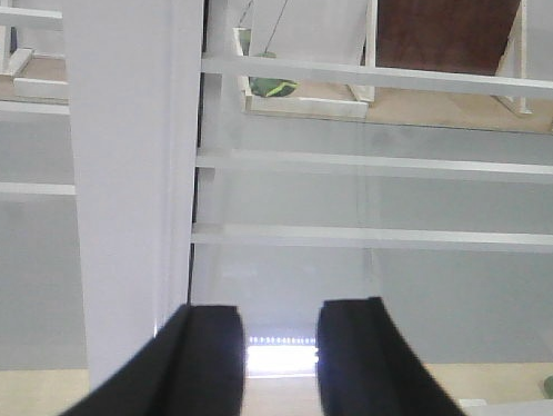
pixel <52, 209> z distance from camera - 16.1in
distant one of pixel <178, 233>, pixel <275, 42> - Pixel <178, 233>
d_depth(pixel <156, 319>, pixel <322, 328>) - 13.6in
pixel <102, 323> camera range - 17.5in
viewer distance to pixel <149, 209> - 15.4in
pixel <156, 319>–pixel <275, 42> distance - 9.4in
